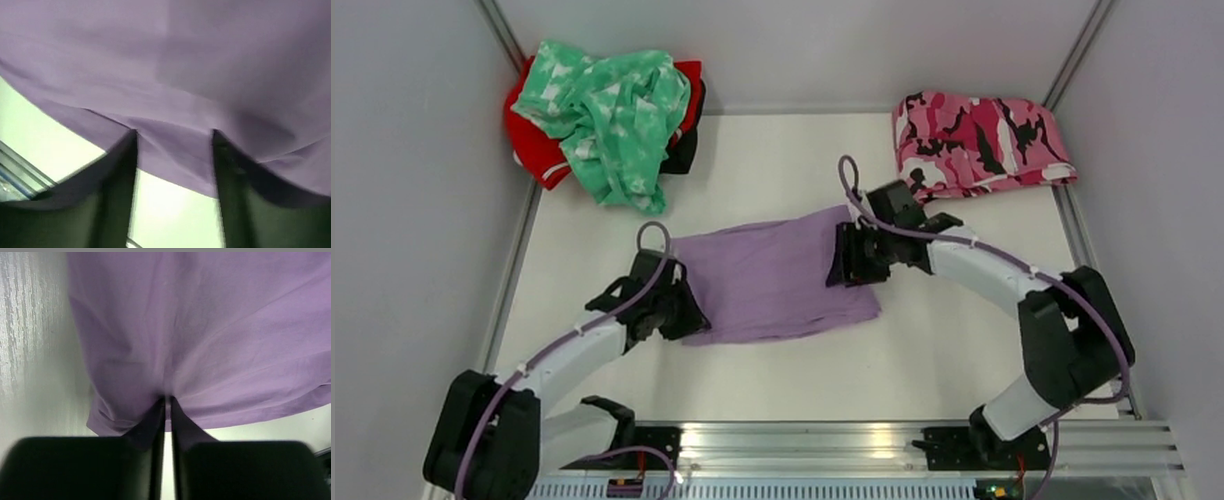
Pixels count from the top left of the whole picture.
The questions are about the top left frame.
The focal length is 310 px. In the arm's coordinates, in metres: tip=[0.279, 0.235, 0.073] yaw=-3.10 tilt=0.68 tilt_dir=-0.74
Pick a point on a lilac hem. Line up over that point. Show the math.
Lilac hem: at (179, 63)
Going straight down, the gripper lands at: (213, 101)
Offset right in the picture ≈ -0.021 m
Offset up in the picture ≈ 0.022 m
Picture right, in the arm's axes = (cos(yaw), sin(yaw)) = (cos(-3.10), sin(-3.10)) = (-0.999, -0.042)
Picture up, in the arm's axes = (-sin(yaw), cos(yaw)) = (0.042, -0.999)
Move = offset right · picture right + offset up · picture up = -0.021 · (-0.999, -0.042) + 0.022 · (0.042, -0.999) = (0.022, -0.021) m
Target = tip + move = (0.279, 0.235) + (0.022, -0.021) = (0.301, 0.214) m
Distance to move = √(0.022² + (-0.021)²) = 0.030 m
Already lined up (within 0.02 m)? 0.030 ≥ 0.02, so no
